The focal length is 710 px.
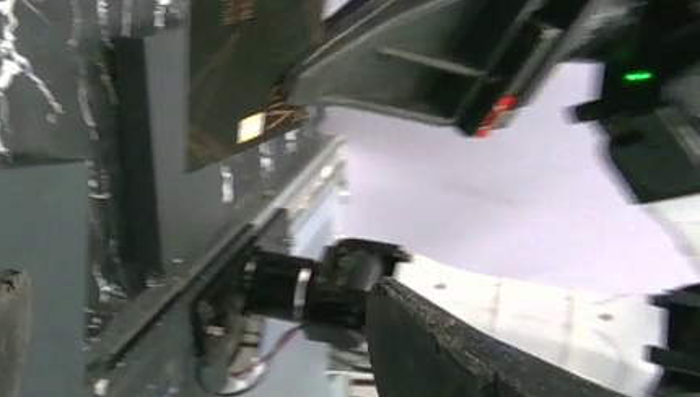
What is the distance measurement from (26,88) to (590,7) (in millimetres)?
270

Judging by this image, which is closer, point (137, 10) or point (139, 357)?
point (137, 10)

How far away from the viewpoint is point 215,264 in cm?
60.0

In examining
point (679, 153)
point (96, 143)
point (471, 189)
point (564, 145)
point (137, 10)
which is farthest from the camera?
point (471, 189)

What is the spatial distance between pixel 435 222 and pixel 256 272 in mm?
336

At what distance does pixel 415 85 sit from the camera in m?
0.282

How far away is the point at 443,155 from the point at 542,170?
110mm

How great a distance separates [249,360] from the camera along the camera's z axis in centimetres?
69.1

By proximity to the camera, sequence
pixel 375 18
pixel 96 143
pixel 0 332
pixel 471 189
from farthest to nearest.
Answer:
pixel 471 189, pixel 96 143, pixel 375 18, pixel 0 332

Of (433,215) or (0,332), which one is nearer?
(0,332)

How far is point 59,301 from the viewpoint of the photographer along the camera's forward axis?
0.364 meters

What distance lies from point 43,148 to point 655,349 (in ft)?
1.436

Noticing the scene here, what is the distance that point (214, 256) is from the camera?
1.967ft

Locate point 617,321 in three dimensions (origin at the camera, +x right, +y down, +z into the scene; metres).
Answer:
(0.191, 0.090, 0.561)

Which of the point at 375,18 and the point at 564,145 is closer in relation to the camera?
the point at 375,18

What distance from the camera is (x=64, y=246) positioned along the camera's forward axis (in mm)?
362

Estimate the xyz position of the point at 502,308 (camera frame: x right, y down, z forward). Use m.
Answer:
(0.113, 0.085, 0.574)

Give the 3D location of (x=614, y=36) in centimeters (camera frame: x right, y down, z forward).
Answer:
(11.2, -7.0, 33.3)

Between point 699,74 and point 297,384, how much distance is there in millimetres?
626

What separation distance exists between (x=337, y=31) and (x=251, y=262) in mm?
429

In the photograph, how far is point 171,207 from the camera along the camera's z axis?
472 millimetres

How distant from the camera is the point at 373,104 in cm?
27.0

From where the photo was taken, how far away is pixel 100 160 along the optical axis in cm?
42.6
